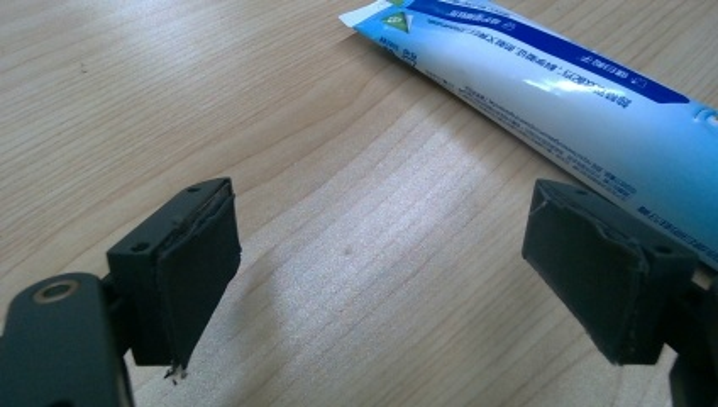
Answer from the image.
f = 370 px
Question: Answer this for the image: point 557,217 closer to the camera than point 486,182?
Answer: yes

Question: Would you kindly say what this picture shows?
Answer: The picture shows a blue and white tube lying on a wooden surface, with the two dark jaws of a gripper in the foreground.

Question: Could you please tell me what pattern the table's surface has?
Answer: It has a light wood grain pattern with fine streaks.

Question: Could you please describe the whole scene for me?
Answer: Two dark gripper jaws reach in from the lower left and lower right, held open above a light wooden surface. A blue and white tube with printed Chinese text lies at the upper right. The surface between the jaws is empty, and light reflects softly off it.

